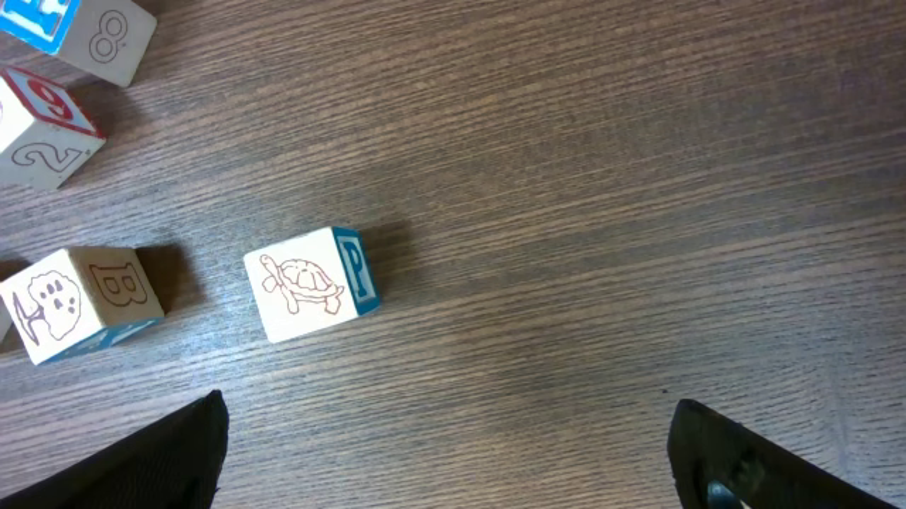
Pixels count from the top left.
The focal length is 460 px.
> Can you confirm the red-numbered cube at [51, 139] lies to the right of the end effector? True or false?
false
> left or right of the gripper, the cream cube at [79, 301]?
For the cream cube at [79, 301], it's left.
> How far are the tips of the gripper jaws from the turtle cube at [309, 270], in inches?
2.7 inches, roughly.
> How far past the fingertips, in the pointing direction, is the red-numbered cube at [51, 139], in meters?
0.092 meters more.
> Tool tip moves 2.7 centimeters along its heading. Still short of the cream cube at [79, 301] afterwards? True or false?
true
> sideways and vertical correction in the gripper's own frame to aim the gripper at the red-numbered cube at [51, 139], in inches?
Go 5.6 inches left and 1.6 inches up.
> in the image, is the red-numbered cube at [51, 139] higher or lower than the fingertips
The red-numbered cube at [51, 139] is higher in the image.
